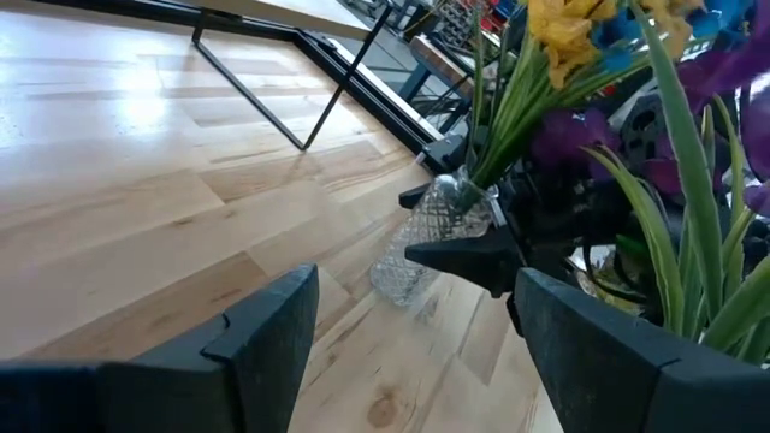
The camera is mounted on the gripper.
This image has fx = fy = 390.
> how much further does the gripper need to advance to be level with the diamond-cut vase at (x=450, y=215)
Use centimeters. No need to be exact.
17cm ahead.
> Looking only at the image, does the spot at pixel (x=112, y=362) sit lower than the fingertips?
Yes.
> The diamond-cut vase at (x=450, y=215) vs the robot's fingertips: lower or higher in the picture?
In the picture, the diamond-cut vase at (x=450, y=215) appears higher than the robot's fingertips.
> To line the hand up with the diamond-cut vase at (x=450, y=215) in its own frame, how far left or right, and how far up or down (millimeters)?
You'd move 34mm right and 38mm down.
